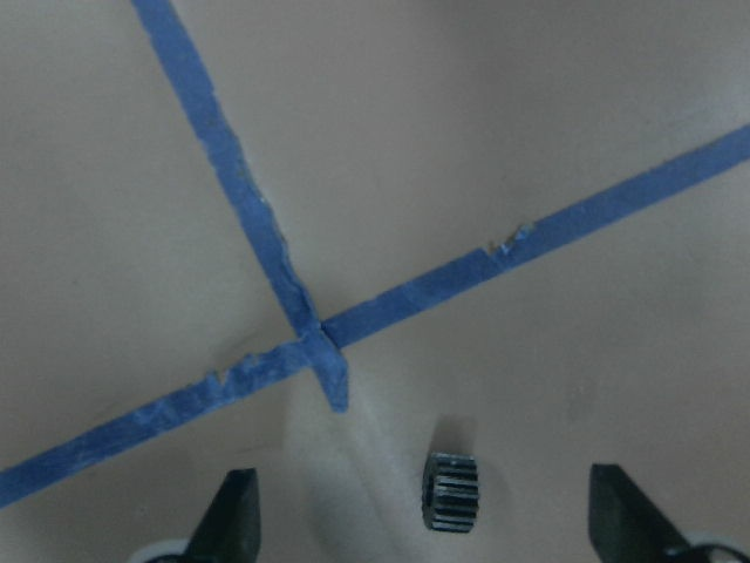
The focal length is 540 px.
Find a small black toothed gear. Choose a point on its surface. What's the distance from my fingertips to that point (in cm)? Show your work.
Where the fingertips would meet: pixel (420, 478), depth ≈ 16.0 cm
Small black toothed gear: pixel (451, 480), depth ≈ 15.8 cm
Forward = object depth − fingertip depth = 15.8 − 16.0 = -0.2 cm
Right of the fingertips ≈ 0.9 cm
Down from the fingertips ≈ 0.0 cm
Total distance = √(forward² + right² + down²) = √((-0.2)² + 0.9² + 0.0²) = 0.9 cm
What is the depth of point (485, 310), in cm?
16.2
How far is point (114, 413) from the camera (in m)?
0.159
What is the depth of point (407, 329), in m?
0.161
